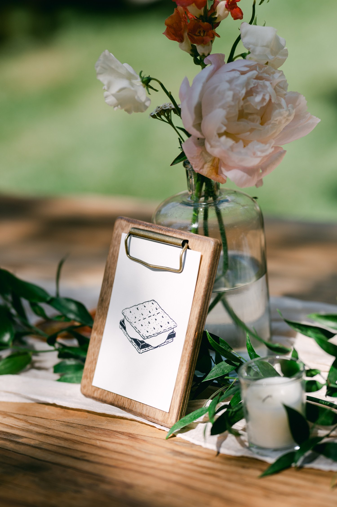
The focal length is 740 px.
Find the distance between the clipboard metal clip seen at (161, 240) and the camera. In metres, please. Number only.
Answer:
0.599
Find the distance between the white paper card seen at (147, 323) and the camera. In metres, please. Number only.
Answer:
0.601
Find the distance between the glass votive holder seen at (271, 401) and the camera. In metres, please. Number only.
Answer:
0.509
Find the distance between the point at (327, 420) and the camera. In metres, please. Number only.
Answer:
0.531
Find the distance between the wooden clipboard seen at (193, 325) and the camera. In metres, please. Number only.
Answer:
0.573
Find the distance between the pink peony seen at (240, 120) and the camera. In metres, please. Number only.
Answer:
0.554
